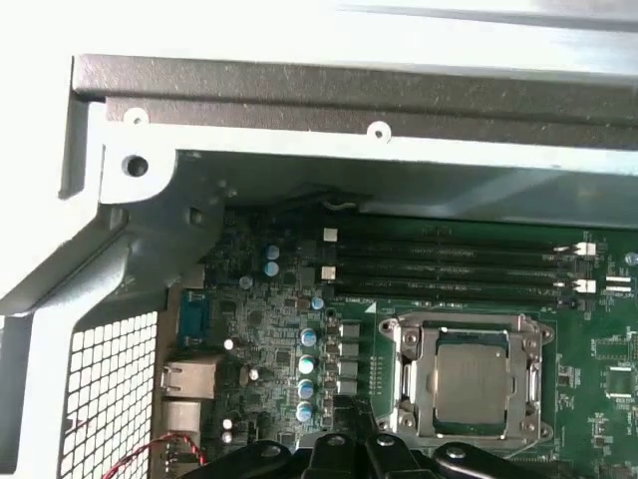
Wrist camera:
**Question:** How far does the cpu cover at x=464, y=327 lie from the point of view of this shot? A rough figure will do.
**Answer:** about 9in

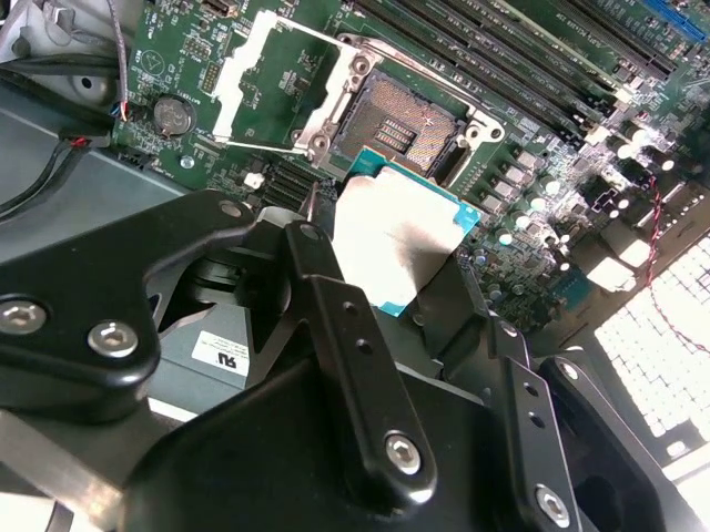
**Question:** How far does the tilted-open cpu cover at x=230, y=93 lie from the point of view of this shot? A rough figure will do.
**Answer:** about 7in

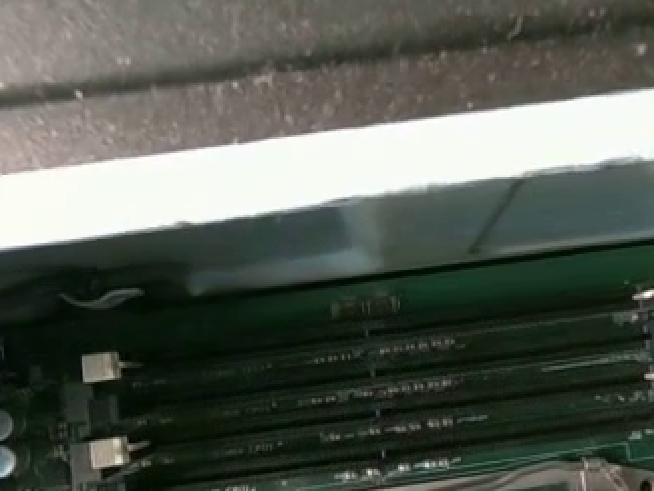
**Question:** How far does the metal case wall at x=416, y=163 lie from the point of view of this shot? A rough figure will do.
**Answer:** about 2in

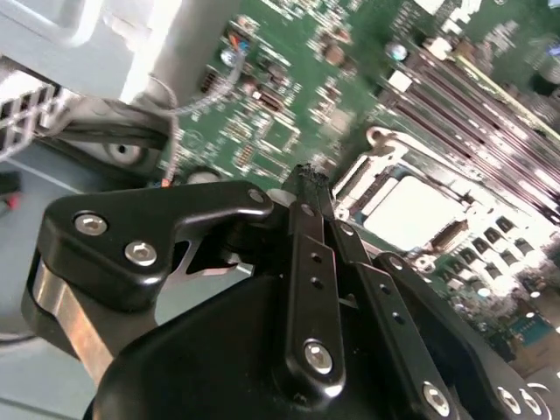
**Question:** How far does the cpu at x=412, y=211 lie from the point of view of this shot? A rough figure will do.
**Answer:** about 8in

